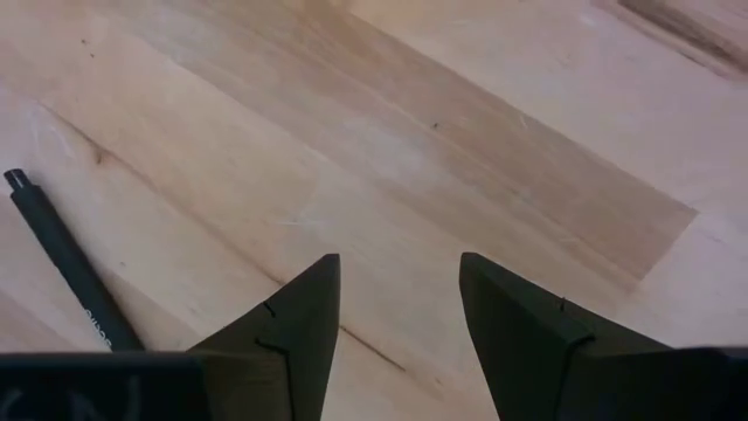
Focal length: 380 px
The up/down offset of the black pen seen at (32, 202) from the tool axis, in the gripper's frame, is 0.5 centimeters up.
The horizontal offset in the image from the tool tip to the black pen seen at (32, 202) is 14.9 centimeters left.
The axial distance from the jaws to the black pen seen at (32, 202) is 4.8 centimeters.
